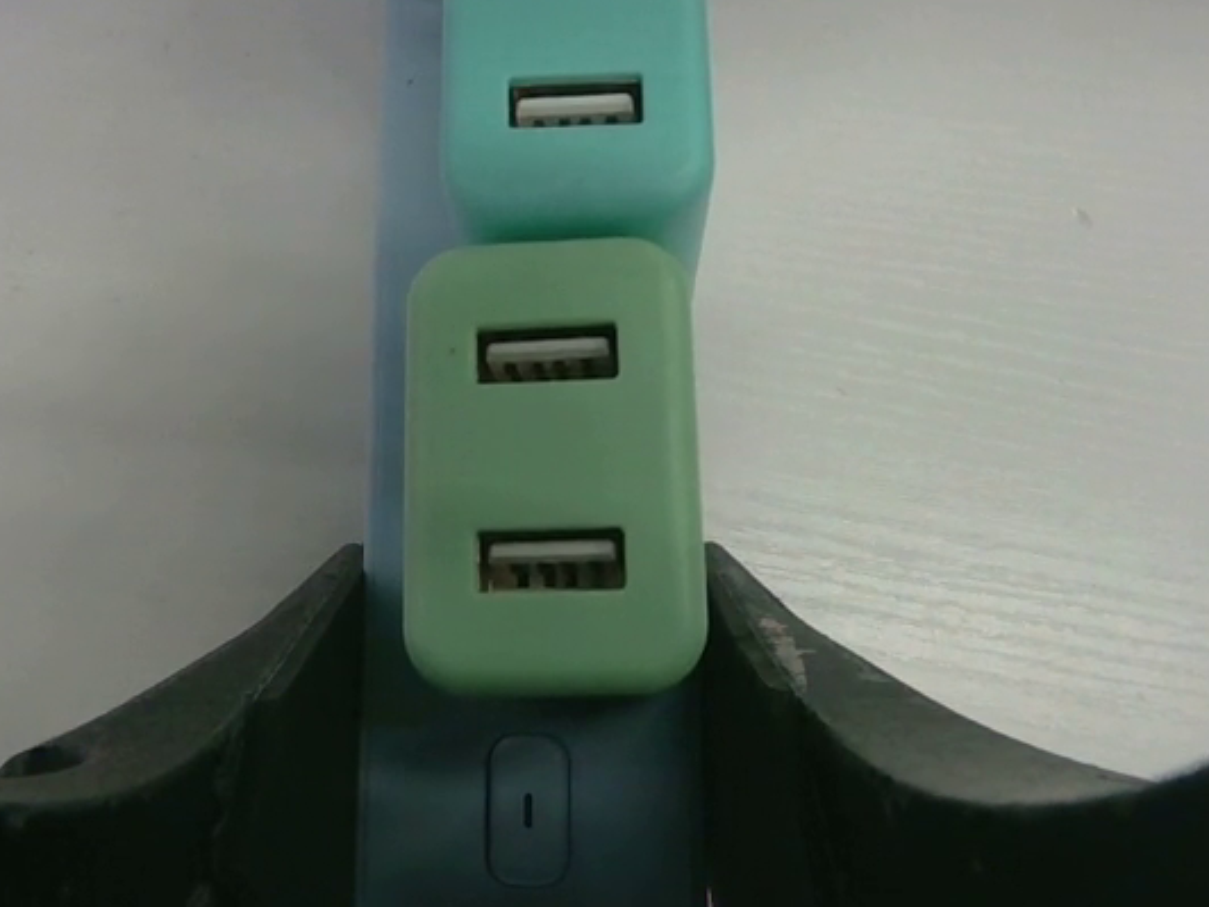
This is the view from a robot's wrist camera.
Operator: What would the green plug measure tip to tip (meters)?
Robot: 0.040 m
Operator: need width of the green plug
(Unit: meters)
Robot: 0.025 m
Operator: Let me know the depth of the green plug. (Unit: meters)
Robot: 0.085 m
